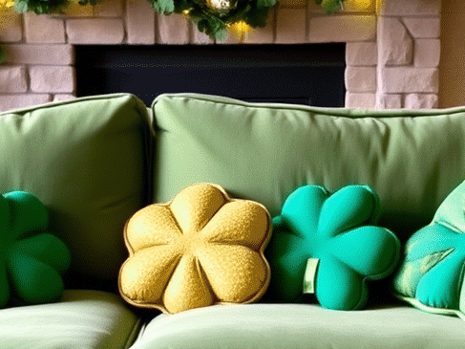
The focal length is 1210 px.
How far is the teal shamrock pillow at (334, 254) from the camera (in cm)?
243.9
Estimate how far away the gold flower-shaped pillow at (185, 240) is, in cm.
245.3
